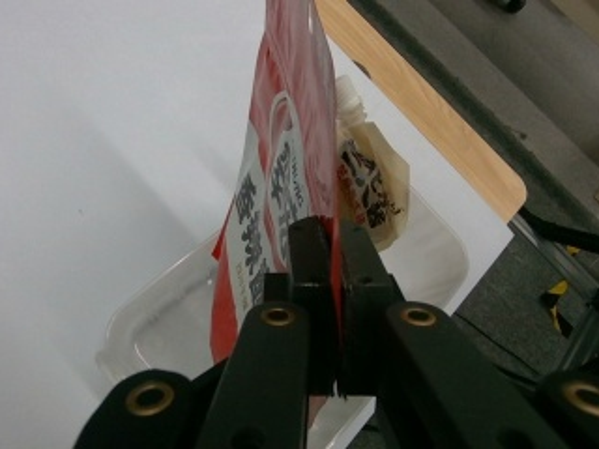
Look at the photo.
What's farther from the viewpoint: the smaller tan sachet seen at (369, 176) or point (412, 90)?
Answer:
point (412, 90)
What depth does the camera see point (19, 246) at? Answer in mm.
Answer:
298mm
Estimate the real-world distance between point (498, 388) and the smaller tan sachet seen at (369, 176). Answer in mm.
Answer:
221mm
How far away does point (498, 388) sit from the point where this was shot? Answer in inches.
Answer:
2.2in
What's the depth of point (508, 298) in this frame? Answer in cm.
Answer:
119.1cm
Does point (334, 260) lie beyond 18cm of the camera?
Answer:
no
